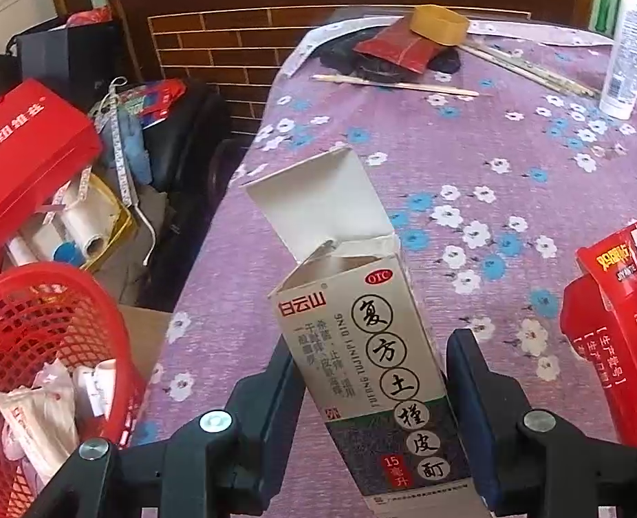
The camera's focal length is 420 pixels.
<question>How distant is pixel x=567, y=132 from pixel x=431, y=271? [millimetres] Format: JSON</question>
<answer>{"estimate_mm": 255}</answer>
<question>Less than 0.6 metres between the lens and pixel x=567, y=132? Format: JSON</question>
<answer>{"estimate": true}</answer>
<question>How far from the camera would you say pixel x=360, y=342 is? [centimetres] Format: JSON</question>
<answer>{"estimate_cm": 9.9}</answer>
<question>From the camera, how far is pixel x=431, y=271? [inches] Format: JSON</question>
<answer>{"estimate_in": 11.3}</answer>
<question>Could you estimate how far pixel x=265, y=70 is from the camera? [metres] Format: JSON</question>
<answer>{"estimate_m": 0.981}</answer>
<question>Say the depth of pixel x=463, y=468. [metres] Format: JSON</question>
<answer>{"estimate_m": 0.100}</answer>
